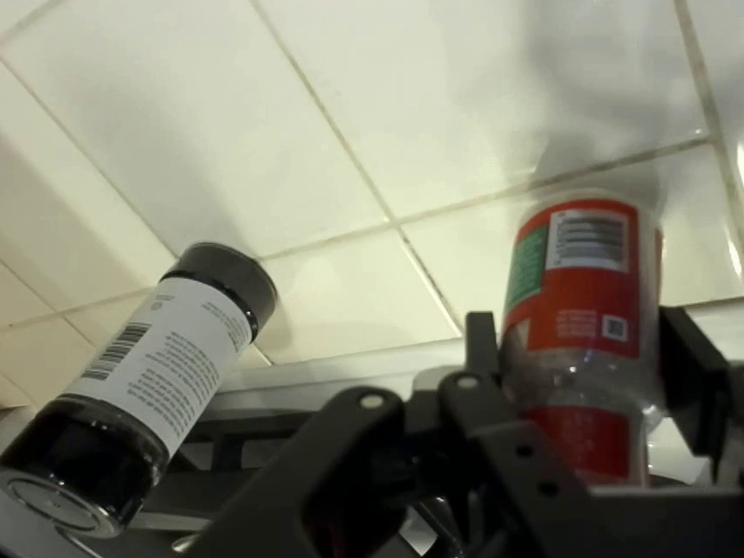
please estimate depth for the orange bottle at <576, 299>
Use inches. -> 5.8 inches
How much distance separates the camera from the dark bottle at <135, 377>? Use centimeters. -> 21.8 centimeters
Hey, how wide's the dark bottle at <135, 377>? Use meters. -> 0.041 meters
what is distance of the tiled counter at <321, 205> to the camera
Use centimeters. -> 23.8 centimeters
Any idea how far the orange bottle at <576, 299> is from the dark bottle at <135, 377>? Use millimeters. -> 159 millimeters
